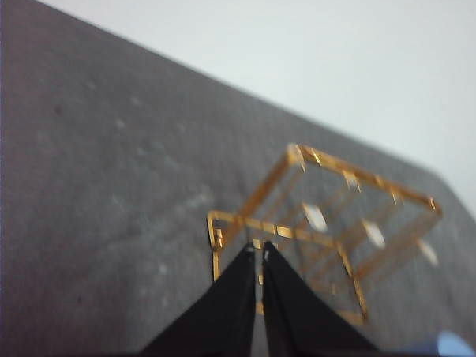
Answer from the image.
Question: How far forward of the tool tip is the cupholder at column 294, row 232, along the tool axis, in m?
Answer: 0.369 meters

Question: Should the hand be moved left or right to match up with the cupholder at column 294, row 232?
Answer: right

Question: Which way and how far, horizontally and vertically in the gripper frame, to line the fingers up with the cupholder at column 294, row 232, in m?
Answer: right by 0.053 meters; down by 0.211 meters

